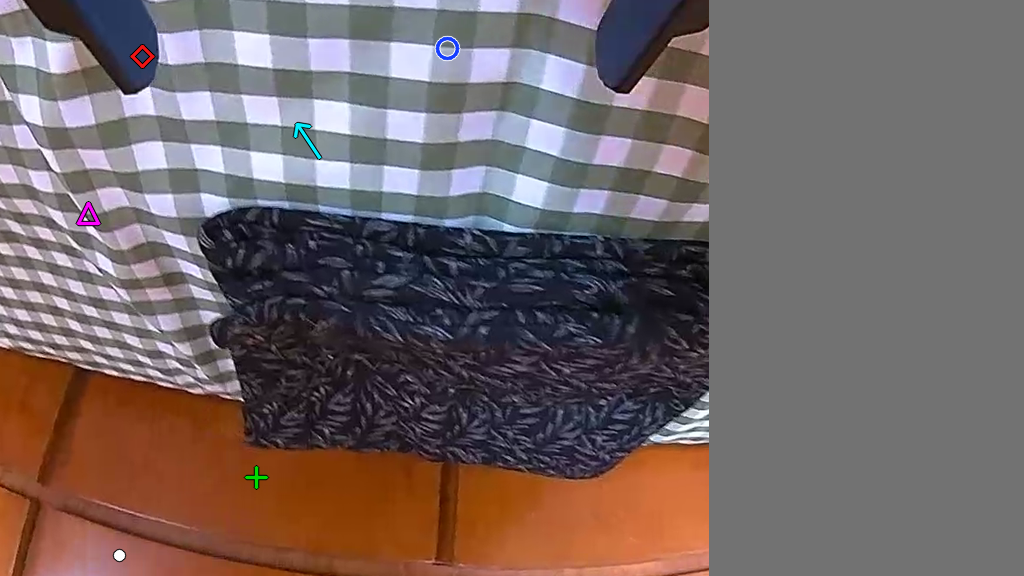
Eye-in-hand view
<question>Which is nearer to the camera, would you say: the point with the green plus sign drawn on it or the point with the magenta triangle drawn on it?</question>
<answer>the point with the magenta triangle drawn on it</answer>
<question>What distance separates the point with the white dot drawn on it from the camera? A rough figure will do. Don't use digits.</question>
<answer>forty-two centimetres</answer>
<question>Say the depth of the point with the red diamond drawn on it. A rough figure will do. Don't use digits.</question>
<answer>ten centimetres</answer>
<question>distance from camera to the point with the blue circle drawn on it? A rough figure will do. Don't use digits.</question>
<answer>seventeen centimetres</answer>
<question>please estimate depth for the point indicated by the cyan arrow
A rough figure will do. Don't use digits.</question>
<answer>twenty centimetres</answer>
